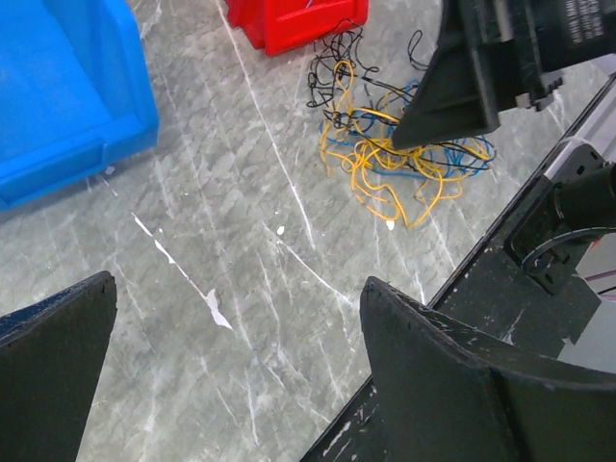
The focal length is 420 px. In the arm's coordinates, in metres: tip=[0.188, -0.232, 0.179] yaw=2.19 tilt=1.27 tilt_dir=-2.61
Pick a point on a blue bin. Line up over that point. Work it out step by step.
Blue bin: pixel (2, 98)
Going straight down, the gripper lands at: (179, 336)
Offset right in the picture ≈ -0.147 m
Offset up in the picture ≈ 0.165 m
Picture right, in the arm's axes = (cos(yaw), sin(yaw)) = (cos(2.19), sin(2.19)) = (-0.580, 0.814)
Picture up, in the arm's axes = (-sin(yaw), cos(yaw)) = (-0.814, -0.580)
Move = offset right × picture right + offset up × picture up = -0.147 × (-0.580, 0.814) + 0.165 × (-0.814, -0.580) = (-0.049, -0.215) m
New position = tip + move = (0.188, -0.232) + (-0.049, -0.215) = (0.139, -0.447) m
Distance to move = √((-0.049)² + (-0.215)²) = 0.221 m
Lined up before moving (within 0.02 m)? 0.221 ≥ 0.02, so no
